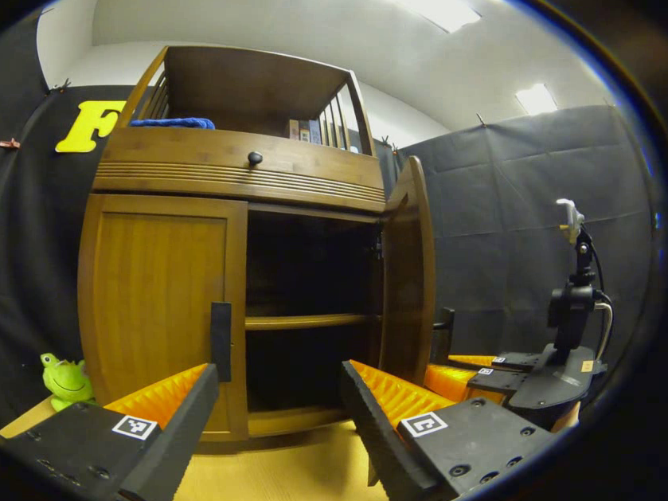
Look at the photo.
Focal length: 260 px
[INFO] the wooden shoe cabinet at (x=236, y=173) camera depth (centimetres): 41
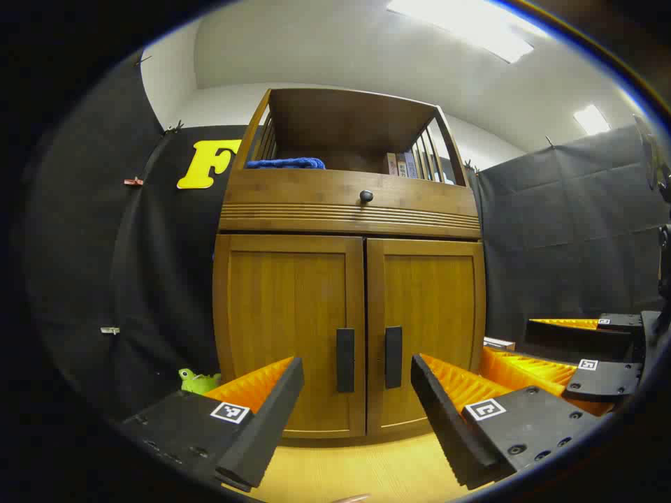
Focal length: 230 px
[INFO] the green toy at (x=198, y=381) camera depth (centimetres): 43
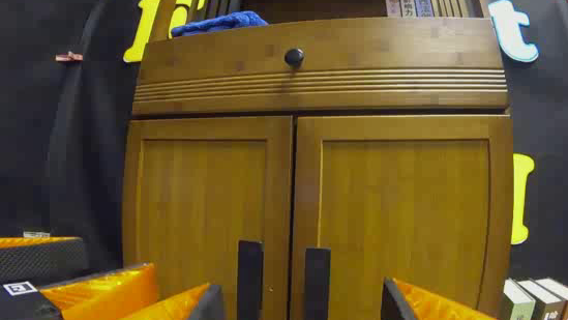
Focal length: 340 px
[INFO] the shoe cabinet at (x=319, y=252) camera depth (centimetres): 39
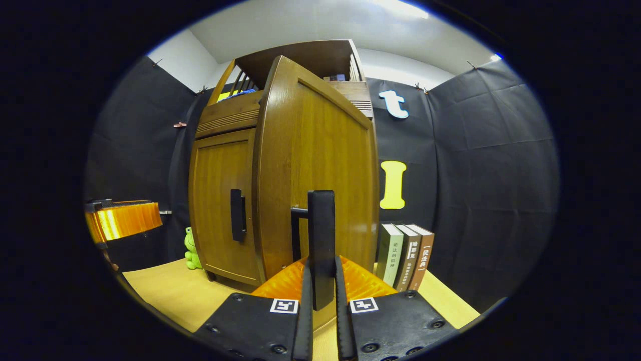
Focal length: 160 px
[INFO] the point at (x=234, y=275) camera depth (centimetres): 39
